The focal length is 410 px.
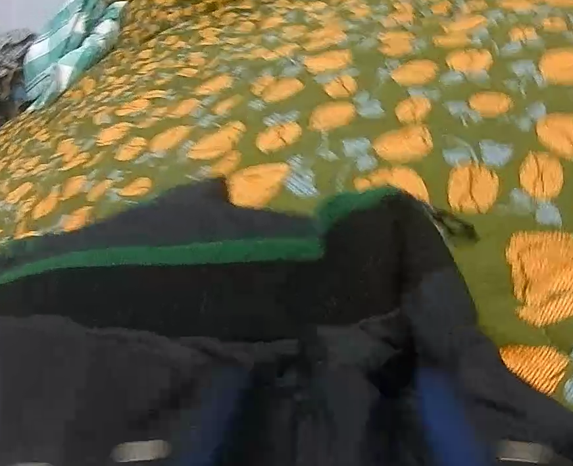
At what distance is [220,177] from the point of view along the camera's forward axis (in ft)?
0.88

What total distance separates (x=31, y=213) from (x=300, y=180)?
33.1 cm

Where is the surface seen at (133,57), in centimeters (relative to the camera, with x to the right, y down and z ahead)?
(-38.9, -43.9, 89.5)

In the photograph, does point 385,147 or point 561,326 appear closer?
point 561,326

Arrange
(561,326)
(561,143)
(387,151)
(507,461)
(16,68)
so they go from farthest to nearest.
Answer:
(16,68) → (387,151) → (561,143) → (561,326) → (507,461)

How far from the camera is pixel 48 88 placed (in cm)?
111.9

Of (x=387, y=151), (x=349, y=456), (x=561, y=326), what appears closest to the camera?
(x=349, y=456)

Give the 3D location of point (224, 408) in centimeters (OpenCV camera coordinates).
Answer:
(-1.5, 4.0, 8.7)

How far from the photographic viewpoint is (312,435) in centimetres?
9.3

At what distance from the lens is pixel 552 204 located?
164 millimetres

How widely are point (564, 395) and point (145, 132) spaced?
1.408 feet

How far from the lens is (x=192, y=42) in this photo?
0.79m

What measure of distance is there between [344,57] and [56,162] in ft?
1.28

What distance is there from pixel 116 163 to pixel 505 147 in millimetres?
347

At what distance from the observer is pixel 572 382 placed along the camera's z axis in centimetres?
11.2

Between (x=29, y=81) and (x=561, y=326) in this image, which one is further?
(x=29, y=81)

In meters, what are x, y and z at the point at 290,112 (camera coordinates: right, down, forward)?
(0.002, -0.097, 0.317)

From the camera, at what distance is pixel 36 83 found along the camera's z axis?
1213mm

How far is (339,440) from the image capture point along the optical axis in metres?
0.09

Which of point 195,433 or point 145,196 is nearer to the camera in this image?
point 195,433

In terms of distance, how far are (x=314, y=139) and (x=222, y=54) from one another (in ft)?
1.26

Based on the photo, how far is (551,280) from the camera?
0.14 m

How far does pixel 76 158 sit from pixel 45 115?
0.61 meters
